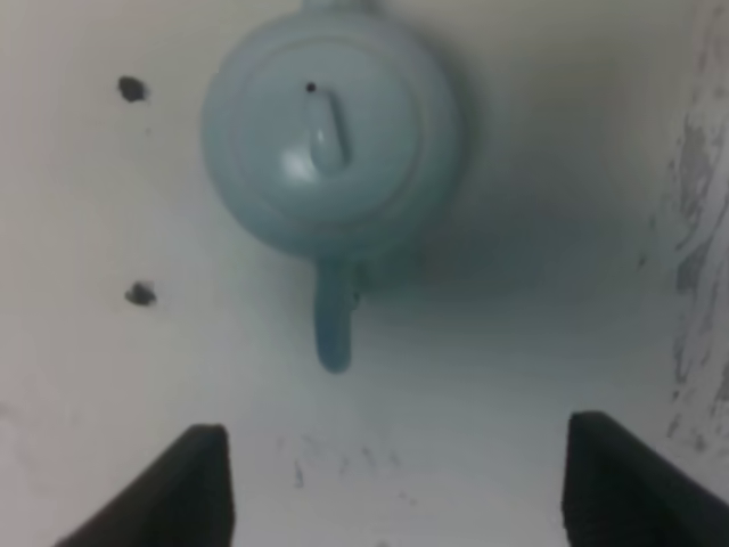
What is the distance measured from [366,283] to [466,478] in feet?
0.267

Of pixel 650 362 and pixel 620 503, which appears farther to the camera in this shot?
pixel 650 362

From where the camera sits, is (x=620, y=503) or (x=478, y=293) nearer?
(x=620, y=503)

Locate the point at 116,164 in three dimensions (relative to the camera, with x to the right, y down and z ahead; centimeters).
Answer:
(-8.6, -3.8, 24.1)

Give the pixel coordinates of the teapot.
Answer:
(330,136)

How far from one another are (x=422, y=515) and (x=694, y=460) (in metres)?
0.102

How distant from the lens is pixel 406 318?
0.818 ft

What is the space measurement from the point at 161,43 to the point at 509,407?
17.6cm

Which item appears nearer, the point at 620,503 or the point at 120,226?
the point at 620,503

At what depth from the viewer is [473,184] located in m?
0.244

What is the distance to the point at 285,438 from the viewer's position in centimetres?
25.4

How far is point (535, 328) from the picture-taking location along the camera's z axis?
250mm

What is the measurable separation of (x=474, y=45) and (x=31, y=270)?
0.172 m

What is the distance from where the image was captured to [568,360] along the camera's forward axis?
0.252 m

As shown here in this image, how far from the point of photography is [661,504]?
9.2cm

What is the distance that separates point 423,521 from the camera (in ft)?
0.850

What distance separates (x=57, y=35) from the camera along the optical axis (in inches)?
9.32

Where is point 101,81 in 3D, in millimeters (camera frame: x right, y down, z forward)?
(-90, -66, 238)
